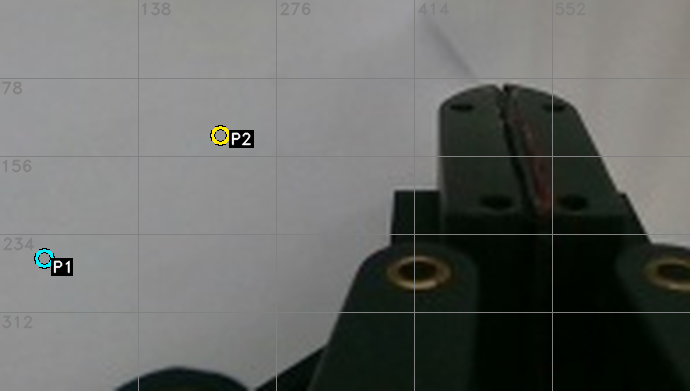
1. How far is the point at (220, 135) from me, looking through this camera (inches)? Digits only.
6.4
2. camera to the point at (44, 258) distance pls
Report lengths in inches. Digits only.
5.9
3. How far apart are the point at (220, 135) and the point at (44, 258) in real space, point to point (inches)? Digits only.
1.6
